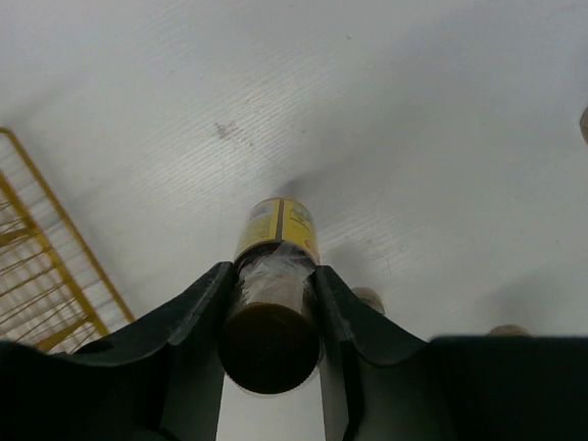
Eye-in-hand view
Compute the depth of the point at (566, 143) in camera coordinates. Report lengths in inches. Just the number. 11.2
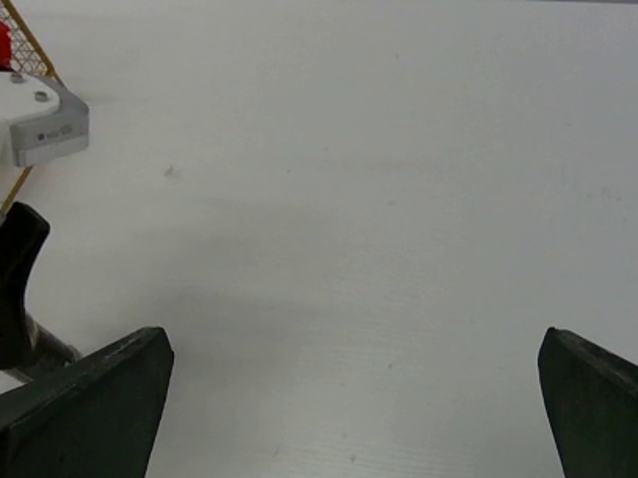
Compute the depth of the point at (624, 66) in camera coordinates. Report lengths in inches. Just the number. 21.5
